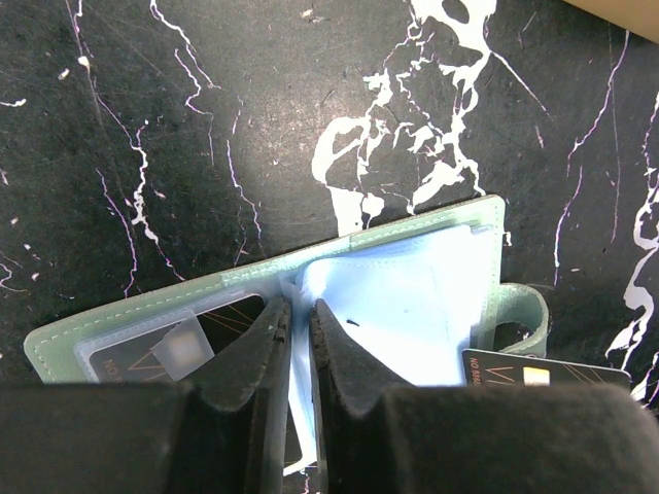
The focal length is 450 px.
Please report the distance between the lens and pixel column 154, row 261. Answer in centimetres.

Somewhere near 12.7 cm.

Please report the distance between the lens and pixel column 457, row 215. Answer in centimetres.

Somewhere near 15.6 cm.

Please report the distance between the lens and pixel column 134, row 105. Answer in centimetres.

Somewhere near 10.7 cm.

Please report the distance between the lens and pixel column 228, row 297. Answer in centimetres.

Somewhere near 13.8 cm.

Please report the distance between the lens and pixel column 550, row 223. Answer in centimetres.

Somewhere near 17.7 cm.

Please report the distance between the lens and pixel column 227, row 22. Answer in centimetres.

Somewhere near 10.6 cm.

